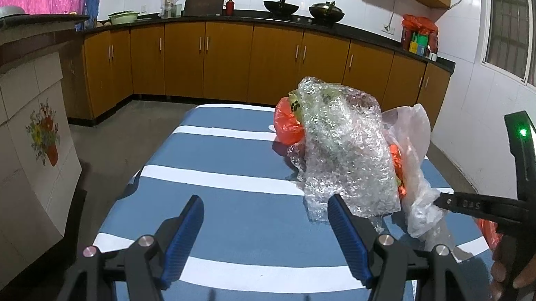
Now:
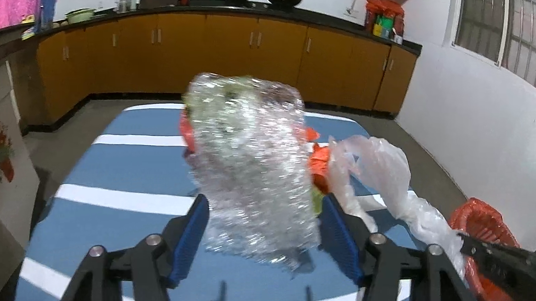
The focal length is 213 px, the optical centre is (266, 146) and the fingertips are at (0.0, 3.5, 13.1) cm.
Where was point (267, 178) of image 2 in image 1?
[364, 161]
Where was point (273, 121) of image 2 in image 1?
[364, 120]
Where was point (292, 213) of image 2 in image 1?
[382, 187]
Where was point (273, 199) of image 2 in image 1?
[367, 177]
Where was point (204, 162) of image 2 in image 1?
[310, 148]
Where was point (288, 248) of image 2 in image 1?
[376, 214]
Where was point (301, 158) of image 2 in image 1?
[387, 147]
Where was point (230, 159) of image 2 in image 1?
[334, 146]
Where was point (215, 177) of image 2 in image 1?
[319, 161]
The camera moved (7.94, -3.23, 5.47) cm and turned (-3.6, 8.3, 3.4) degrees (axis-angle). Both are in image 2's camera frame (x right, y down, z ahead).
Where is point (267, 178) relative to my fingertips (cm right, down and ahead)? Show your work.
In image 1: (364, 161)
Lens distortion: too large to triangulate
Estimated depth ≈ 19.1 cm
Right of the camera ≈ 0.0 cm
Down from the camera ≈ 3.0 cm
From the fingertips = (right, down, depth) - fingertips = (0.0, 3.0, 19.1) - (0.0, 3.5, 13.1) = (0.0, -0.5, 6.0) cm
Would the fingertips close on that exact spot? no
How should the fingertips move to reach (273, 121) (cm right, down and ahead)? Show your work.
In image 1: (364, 120)
Lens distortion: too large to triangulate
Estimated depth ≈ 21.4 cm
Right of the camera = (x - centre x) × depth / focal length = (273 - 266) × 21.4 / 213 = 0.7 cm
Down from the camera = (y - centre y) × depth / focal length = (121 - 146) × 21.4 / 213 = -2.5 cm
From the fingertips = (right, down, depth) - fingertips = (0.7, -2.5, 21.4) - (0.0, 3.5, 13.1) = (0.7, -6.0, 8.3) cm
Would the fingertips close on that exact spot? no
